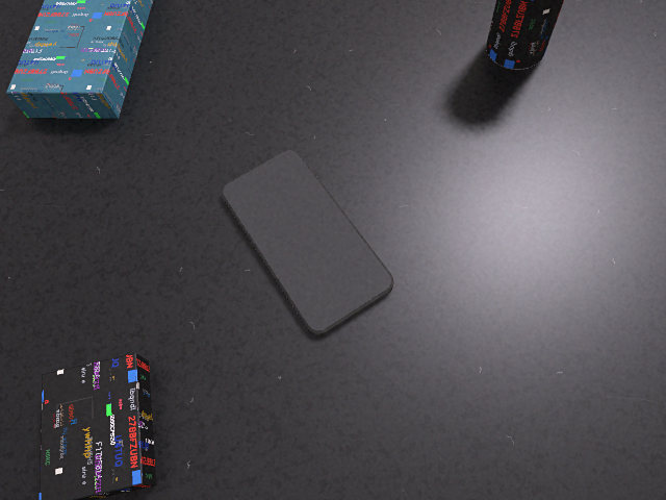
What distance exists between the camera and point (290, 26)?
0.545m

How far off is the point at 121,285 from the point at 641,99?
46.6 cm

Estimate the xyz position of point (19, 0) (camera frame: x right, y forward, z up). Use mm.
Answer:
(-340, 593, 270)

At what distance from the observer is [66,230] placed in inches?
18.21

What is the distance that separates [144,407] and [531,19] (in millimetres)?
420

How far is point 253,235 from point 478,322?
0.185m

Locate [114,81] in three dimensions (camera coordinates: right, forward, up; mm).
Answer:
(-200, 501, 154)

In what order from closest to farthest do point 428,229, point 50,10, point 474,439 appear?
point 474,439, point 428,229, point 50,10

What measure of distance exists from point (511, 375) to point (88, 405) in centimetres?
29.1

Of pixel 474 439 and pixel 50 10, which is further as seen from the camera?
pixel 50 10

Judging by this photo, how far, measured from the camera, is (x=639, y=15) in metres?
0.516

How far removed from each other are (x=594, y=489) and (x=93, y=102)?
1.631 ft

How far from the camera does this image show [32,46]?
1.673 ft

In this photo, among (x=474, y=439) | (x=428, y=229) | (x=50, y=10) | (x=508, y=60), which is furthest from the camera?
(x=50, y=10)

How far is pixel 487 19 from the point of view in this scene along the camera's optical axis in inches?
20.82

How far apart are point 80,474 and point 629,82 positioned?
53.1cm

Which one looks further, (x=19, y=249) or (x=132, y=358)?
(x=19, y=249)

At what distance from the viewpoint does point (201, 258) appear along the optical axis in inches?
17.37

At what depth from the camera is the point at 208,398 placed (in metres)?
0.393

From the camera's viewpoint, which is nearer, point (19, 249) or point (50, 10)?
point (19, 249)

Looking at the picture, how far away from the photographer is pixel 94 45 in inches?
19.85

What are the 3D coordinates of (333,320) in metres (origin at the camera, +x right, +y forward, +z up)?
(0.000, 0.402, -0.052)

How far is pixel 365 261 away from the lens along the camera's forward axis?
42.0cm
